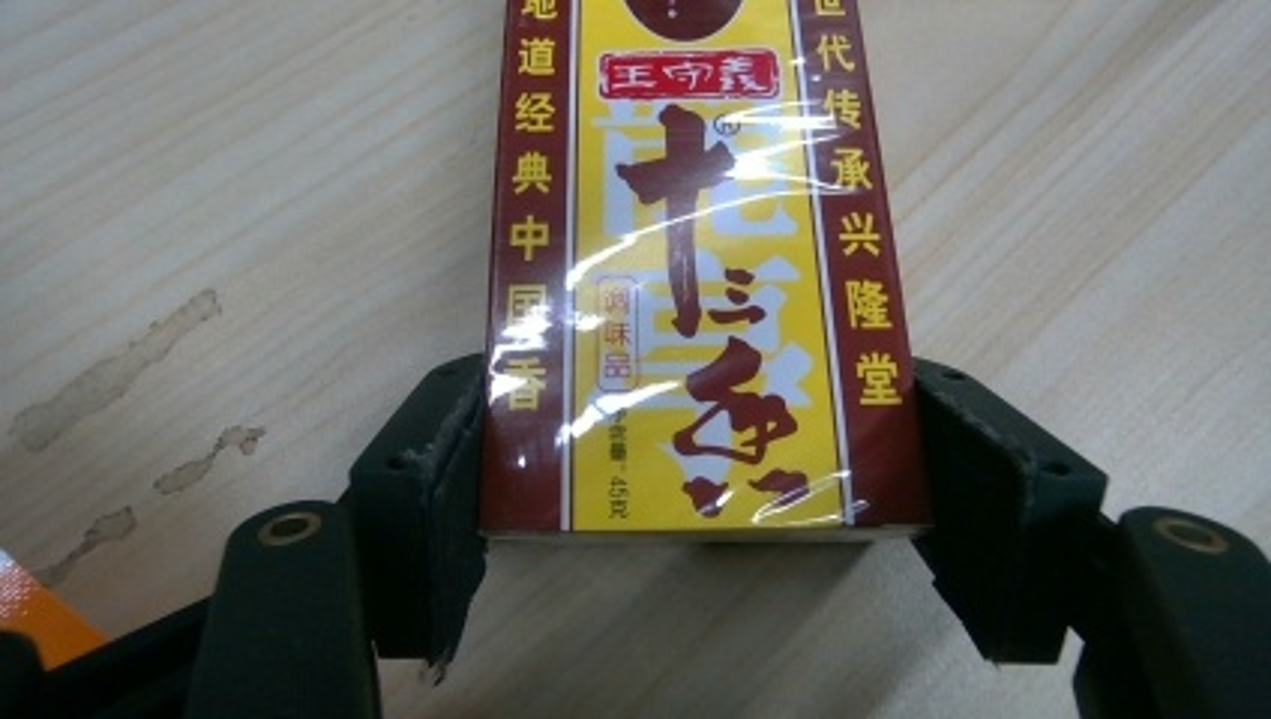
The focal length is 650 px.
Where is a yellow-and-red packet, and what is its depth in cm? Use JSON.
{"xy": [702, 411], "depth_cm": 7.8}
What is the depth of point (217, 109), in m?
0.128
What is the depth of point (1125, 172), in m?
0.124
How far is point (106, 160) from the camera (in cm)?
12.5
